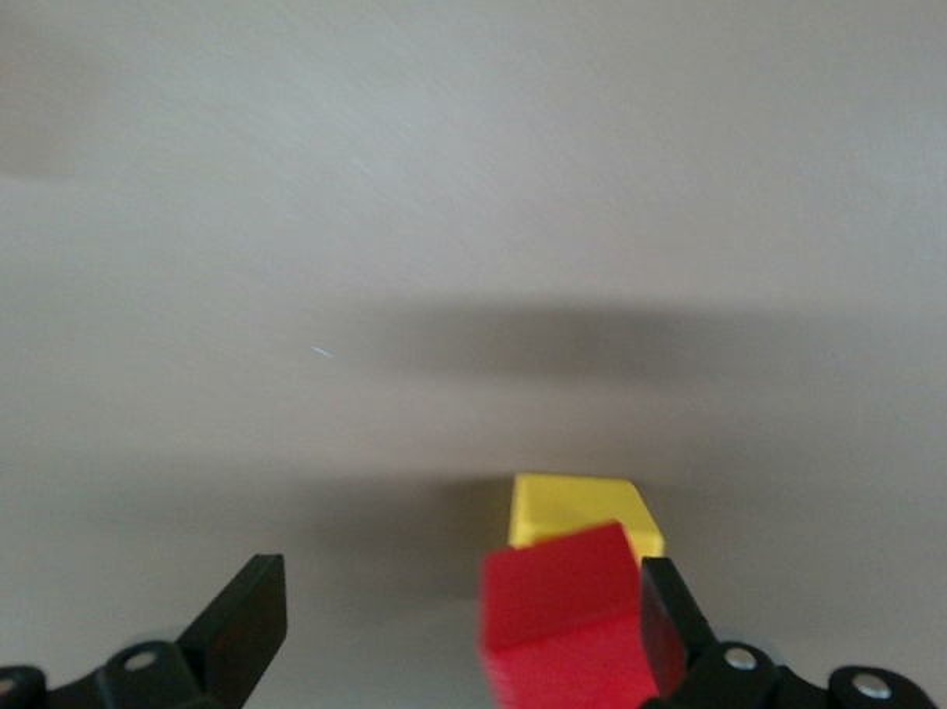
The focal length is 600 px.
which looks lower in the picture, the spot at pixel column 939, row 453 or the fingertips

the fingertips

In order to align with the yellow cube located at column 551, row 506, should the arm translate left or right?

right

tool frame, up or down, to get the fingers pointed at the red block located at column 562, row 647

down

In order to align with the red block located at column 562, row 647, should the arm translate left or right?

right

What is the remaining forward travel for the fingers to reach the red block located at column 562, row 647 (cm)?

0.5 centimeters

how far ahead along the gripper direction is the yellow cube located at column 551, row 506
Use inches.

2.7 inches

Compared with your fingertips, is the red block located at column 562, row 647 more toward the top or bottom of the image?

bottom

